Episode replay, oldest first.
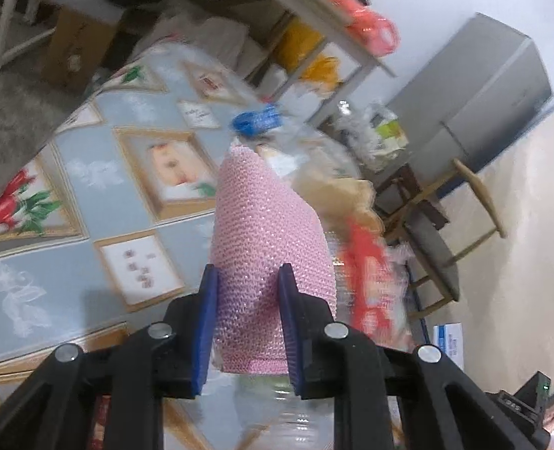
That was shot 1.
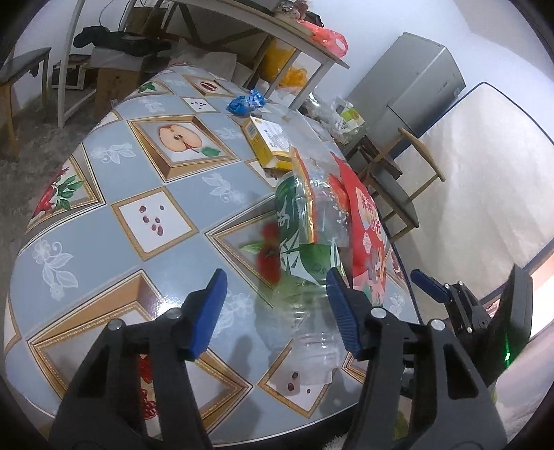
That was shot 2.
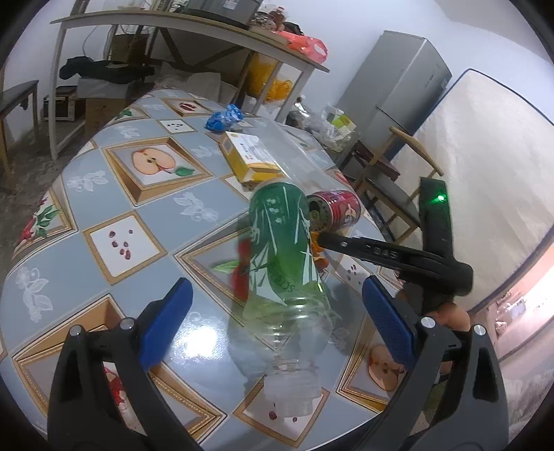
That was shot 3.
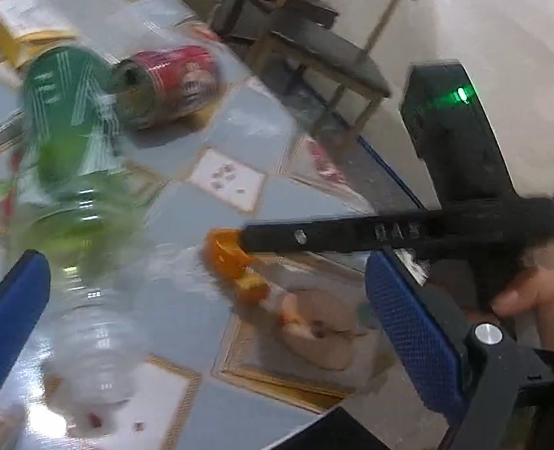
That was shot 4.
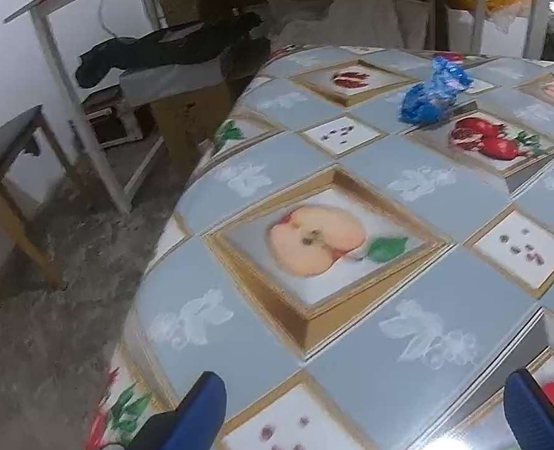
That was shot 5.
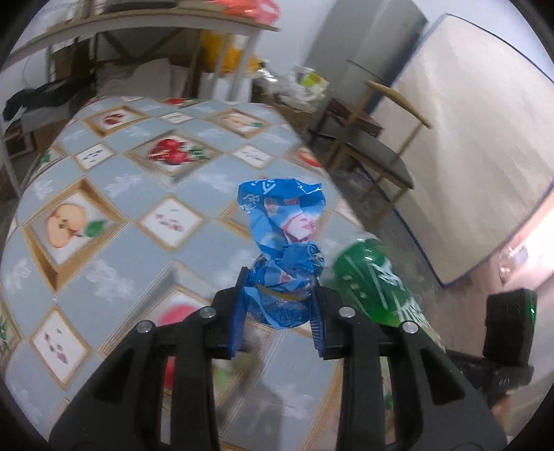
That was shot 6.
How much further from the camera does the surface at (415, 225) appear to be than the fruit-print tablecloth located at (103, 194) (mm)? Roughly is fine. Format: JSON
{"estimate_mm": 1102}

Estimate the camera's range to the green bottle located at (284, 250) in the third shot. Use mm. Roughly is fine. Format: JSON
{"estimate_mm": 171}

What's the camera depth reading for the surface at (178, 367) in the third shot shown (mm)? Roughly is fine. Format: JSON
{"estimate_mm": 117}

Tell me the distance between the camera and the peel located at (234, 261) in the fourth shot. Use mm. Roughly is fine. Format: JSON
{"estimate_mm": 255}

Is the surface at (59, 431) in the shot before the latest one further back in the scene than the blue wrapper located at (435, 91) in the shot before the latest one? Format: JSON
{"estimate": true}

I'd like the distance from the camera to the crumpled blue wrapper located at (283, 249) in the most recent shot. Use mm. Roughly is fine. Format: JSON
{"estimate_mm": 120}

